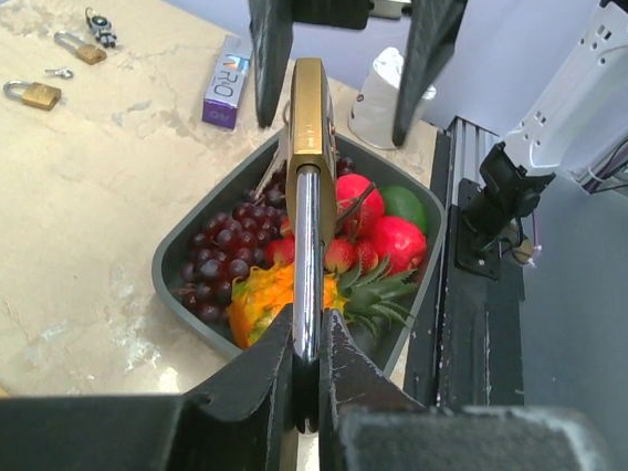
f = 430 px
I want to know how far the point at (226, 302) is from the camera.
41.6 cm

How far away does the point at (525, 366) sit from the point where this was shot?
52.4 cm

So how far away from us is the point at (128, 49) in this picture?
68.4 cm

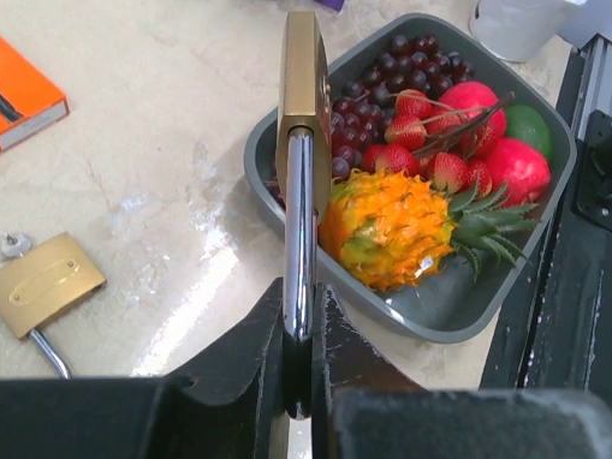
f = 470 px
I want to know how far the point at (66, 273) is from the camera.
35.0 cm

How far away does the point at (206, 132) sit from the point where this was shot?
45.2 cm

So how far away from us is the point at (396, 209) in this picture?
34.7 cm

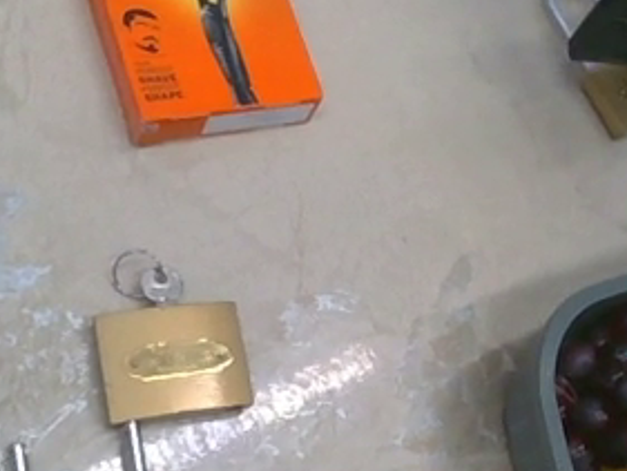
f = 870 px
I want to know how far the point at (465, 436) is from the camera.
43.8 cm

How far away does the point at (512, 409) sit from the point where this was shot?
43.3 cm

So how far away from us is the point at (313, 385) in this picture?
42.1 cm

